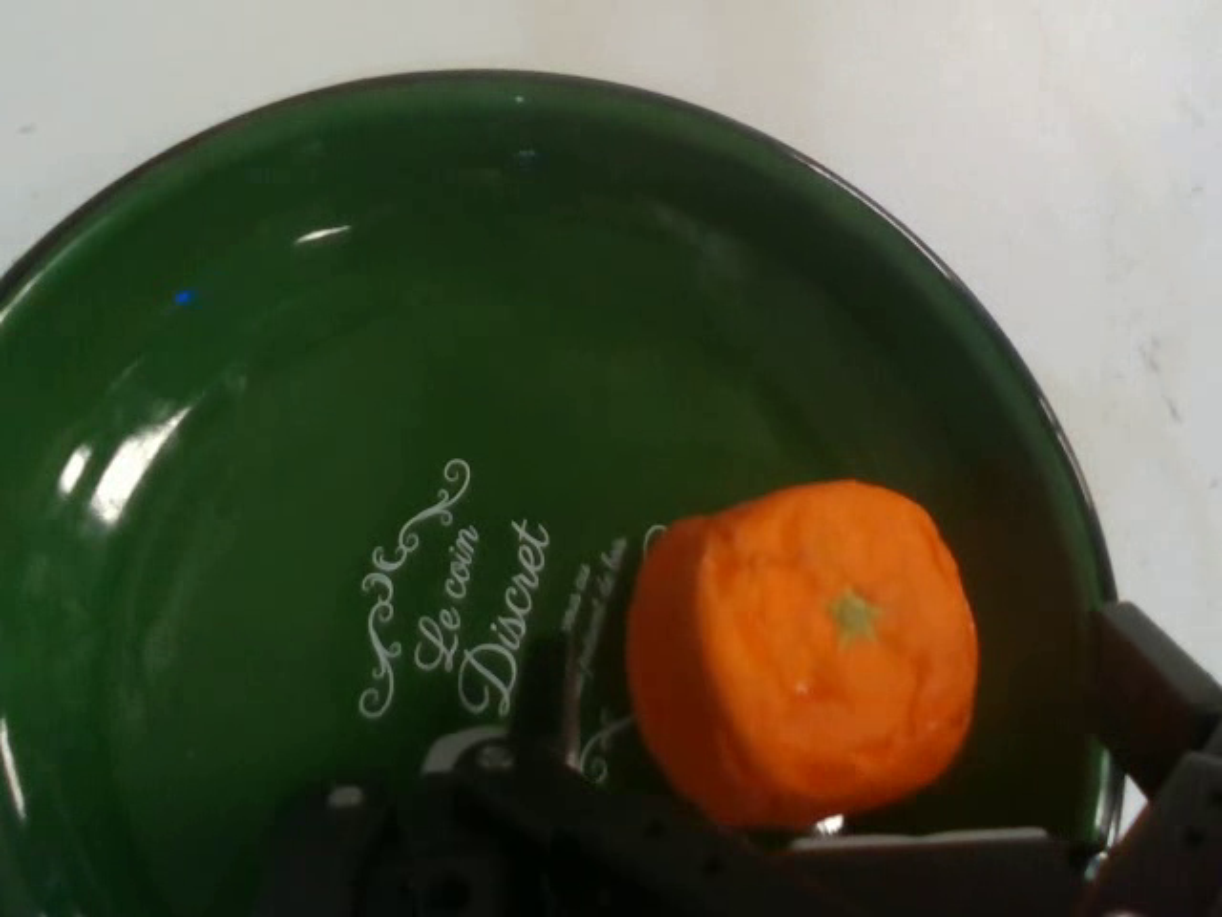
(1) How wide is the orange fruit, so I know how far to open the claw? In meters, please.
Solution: about 0.065 m
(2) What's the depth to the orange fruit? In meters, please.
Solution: about 0.189 m
